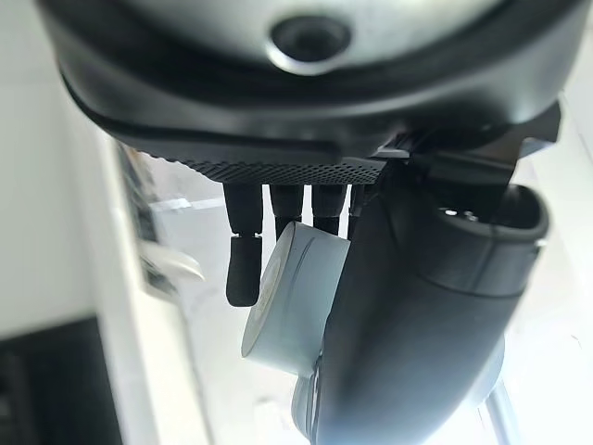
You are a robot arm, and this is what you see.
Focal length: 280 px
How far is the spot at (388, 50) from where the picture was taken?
The camera is 46 mm from the spot at (388, 50).
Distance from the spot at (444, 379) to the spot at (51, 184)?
It comes to 536 mm.
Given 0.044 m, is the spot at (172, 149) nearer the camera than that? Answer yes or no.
no
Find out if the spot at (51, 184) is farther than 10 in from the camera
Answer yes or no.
yes
